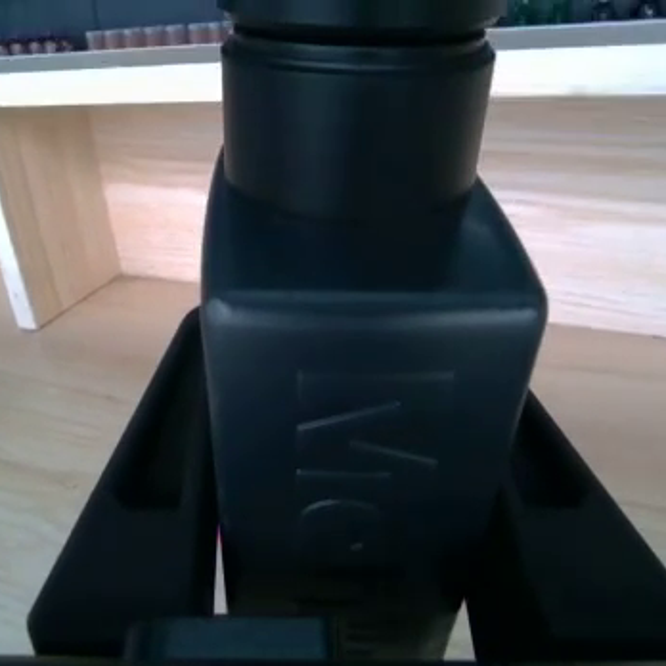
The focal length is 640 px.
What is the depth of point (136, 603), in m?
0.067
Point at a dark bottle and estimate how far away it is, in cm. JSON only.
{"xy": [372, 303], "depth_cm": 6.3}
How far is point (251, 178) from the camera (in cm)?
7.4
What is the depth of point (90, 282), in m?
0.485
